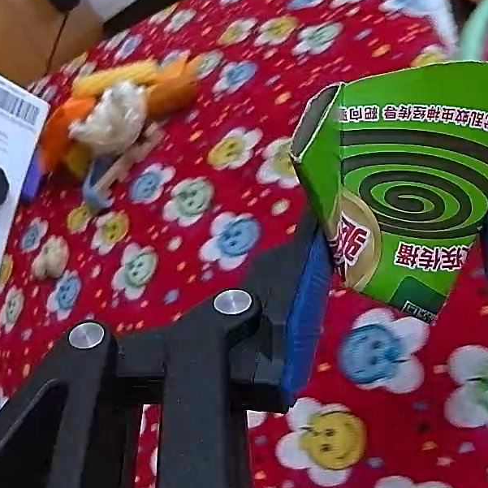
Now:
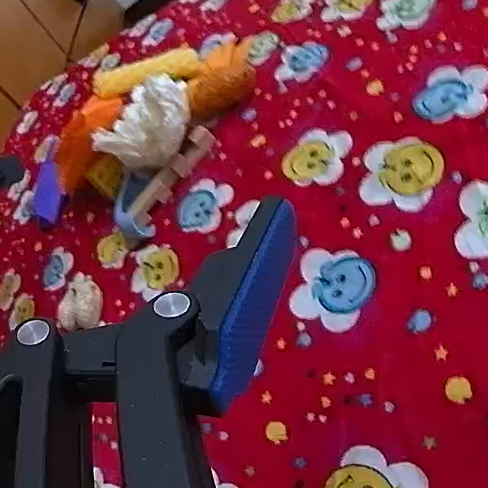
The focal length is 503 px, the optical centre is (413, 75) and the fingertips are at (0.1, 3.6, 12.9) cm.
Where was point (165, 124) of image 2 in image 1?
[125, 120]
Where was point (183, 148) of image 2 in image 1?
[139, 140]
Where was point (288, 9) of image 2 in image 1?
[232, 33]
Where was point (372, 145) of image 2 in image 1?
[273, 140]
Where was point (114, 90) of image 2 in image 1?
[89, 91]
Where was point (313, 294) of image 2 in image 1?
[218, 244]
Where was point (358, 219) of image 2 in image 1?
[254, 193]
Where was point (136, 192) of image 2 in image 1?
[101, 173]
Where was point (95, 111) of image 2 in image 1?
[72, 107]
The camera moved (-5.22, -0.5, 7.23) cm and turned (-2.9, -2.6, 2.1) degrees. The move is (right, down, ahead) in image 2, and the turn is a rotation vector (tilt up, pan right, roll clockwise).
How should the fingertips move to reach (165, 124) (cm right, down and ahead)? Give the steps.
Same point in image 1: (125, 120)
Lens distortion: too large to triangulate
Depth by eye ≈ 25.7 cm
Right of the camera ≈ -13.9 cm
Down from the camera ≈ 2.7 cm
Offset = (right, down, depth) - fingertips = (-13.9, 2.7, 25.7) - (0.1, 3.6, 12.9) = (-14.0, -0.9, 12.8) cm
Between the fingers? no
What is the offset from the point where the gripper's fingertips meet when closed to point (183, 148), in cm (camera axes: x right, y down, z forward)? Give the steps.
Same point in image 1: (139, 140)
Lens distortion: too large to triangulate
Depth by eye ≈ 28.3 cm
Right of the camera ≈ -14.1 cm
Down from the camera ≈ 4.5 cm
Offset = (right, down, depth) - fingertips = (-14.1, 4.5, 28.3) - (0.1, 3.6, 12.9) = (-14.2, 0.9, 15.4) cm
Between the fingers? no
